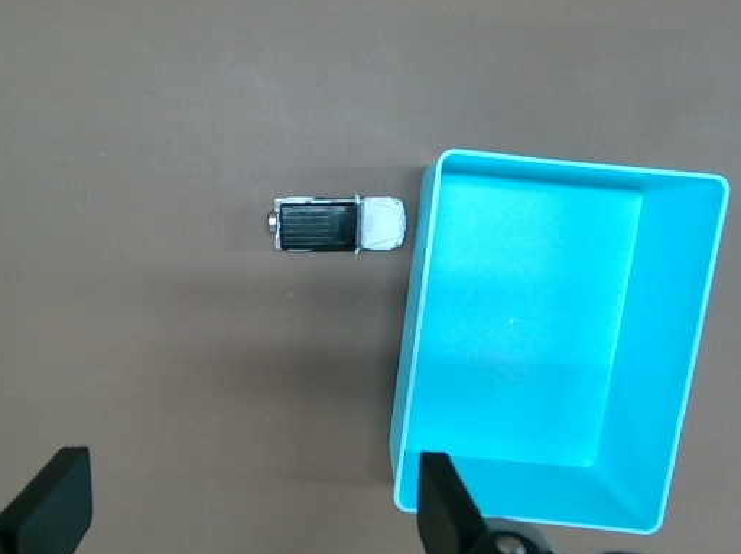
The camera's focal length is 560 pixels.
Q1. Would the gripper still be short of the white jeep toy near (335, 222) after advancing 760 mm in the direction it points? Yes or no? If something is missing from the image, reply "none".
A1. no

